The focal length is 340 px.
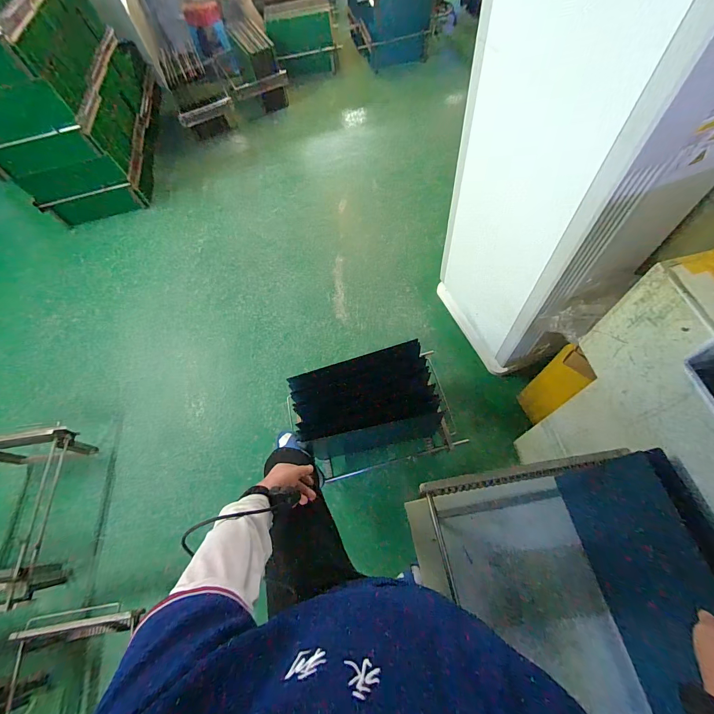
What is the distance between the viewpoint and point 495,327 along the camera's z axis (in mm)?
1523

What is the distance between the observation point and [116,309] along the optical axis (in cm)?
212.1

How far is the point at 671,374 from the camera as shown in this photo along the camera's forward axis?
563 millimetres

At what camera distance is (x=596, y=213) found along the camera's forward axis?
0.81 meters

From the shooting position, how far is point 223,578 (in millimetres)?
368

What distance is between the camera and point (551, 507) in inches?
36.44

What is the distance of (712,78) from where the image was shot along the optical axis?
0.57 metres

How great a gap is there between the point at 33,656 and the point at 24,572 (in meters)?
0.29

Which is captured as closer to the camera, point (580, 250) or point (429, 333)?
point (580, 250)

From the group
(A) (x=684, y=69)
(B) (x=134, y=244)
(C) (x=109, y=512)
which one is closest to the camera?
(A) (x=684, y=69)

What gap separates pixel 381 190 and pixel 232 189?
112.9cm

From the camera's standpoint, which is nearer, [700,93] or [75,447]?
[700,93]

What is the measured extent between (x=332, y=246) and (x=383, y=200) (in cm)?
55.3

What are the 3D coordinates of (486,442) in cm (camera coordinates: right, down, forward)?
(58.8, 38.5, 157.4)

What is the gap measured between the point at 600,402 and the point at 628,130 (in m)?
0.55

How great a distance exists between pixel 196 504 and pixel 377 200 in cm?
213.7

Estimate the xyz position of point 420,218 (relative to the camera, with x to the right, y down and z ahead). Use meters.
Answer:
(0.426, -0.943, 2.282)

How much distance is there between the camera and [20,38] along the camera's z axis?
1.63 meters

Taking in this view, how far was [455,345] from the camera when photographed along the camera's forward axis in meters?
1.72

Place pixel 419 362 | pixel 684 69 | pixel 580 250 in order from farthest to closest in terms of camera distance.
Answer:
pixel 419 362
pixel 580 250
pixel 684 69

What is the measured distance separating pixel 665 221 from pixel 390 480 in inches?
51.84

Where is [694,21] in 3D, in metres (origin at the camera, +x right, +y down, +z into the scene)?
(0.511, -0.509, 0.509)

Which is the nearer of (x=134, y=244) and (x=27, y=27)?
(x=27, y=27)
